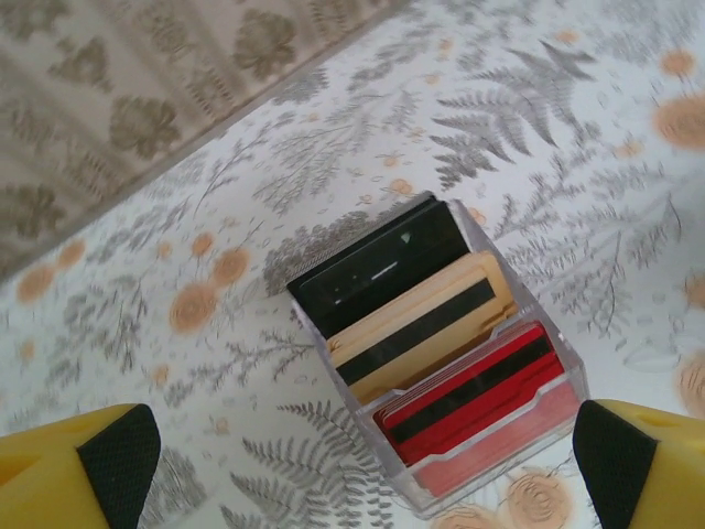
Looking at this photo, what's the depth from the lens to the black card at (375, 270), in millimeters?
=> It's roughly 217 millimeters from the lens.
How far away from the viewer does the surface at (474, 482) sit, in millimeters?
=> It's 217 millimeters away.
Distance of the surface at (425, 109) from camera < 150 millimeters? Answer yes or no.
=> no
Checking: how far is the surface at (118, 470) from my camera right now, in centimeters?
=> 8.0 centimeters or so.
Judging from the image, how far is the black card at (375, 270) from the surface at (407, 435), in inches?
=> The distance is about 3.2 inches.
